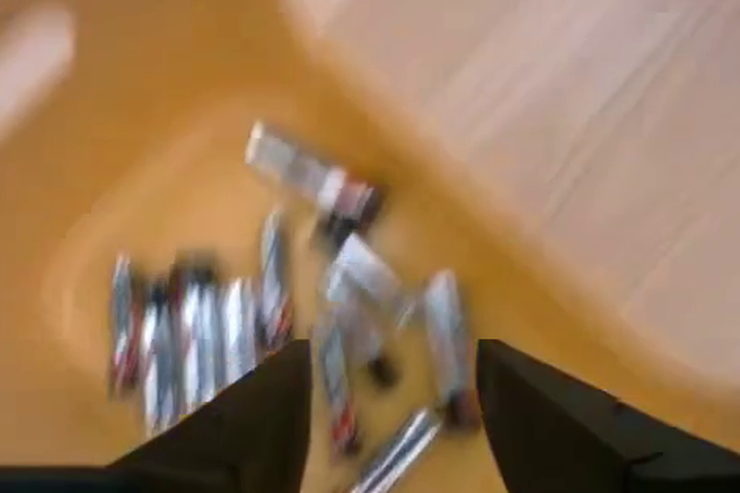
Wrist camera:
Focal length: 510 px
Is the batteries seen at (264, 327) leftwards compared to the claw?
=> yes
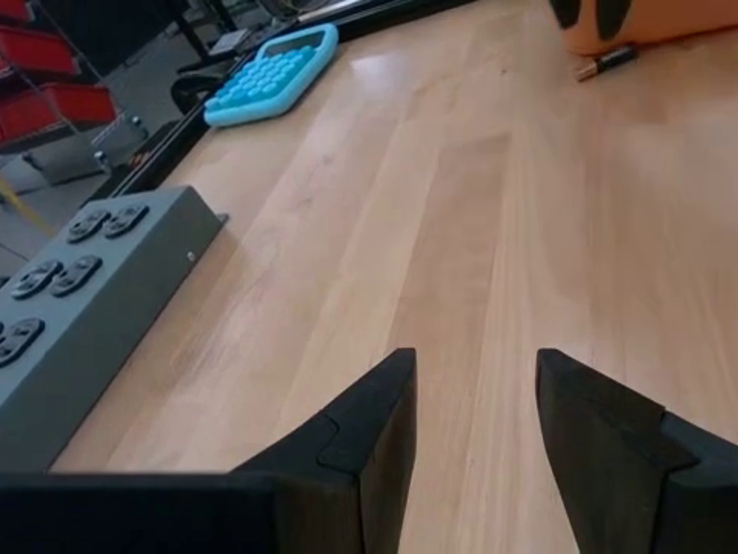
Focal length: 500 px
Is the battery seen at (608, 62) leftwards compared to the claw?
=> no
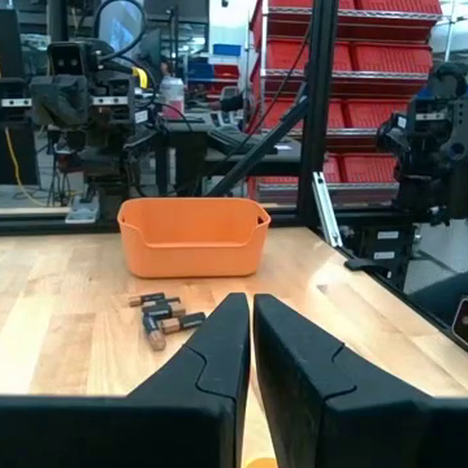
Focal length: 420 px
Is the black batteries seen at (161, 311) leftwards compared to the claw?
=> yes
